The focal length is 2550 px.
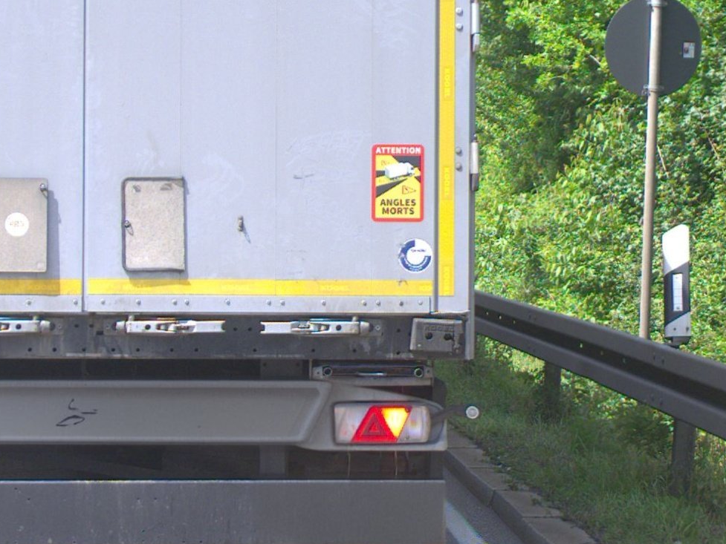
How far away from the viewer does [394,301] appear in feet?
26.9

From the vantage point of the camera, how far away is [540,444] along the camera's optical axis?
566 inches

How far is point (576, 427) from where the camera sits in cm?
1525

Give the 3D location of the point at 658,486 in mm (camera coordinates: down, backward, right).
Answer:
(1026, -12353, 1421)

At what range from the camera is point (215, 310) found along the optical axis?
8293mm

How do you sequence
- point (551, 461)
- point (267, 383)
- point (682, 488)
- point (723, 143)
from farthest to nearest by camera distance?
point (723, 143) > point (551, 461) > point (682, 488) > point (267, 383)

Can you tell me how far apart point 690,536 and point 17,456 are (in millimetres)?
3017

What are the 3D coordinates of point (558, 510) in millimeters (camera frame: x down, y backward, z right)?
(1082, -11661, 888)

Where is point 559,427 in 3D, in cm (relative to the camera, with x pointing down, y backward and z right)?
(91, -1499, 115)

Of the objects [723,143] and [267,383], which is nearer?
[267,383]

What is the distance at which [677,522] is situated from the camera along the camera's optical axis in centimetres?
1080

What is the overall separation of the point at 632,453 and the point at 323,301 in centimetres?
595

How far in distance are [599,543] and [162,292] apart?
10.6ft

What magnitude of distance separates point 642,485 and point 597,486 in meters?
0.21

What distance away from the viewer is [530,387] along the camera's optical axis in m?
18.5

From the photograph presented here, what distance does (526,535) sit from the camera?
455 inches

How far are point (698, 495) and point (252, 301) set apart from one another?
400 cm

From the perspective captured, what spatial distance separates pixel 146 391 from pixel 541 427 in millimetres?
3472

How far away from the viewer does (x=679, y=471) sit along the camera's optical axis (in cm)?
1166

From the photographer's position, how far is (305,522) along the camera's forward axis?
326 inches

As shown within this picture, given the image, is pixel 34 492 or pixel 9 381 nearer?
pixel 34 492

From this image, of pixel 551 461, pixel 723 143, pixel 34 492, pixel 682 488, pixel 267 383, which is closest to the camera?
pixel 34 492

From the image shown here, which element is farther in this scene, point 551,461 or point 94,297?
point 551,461
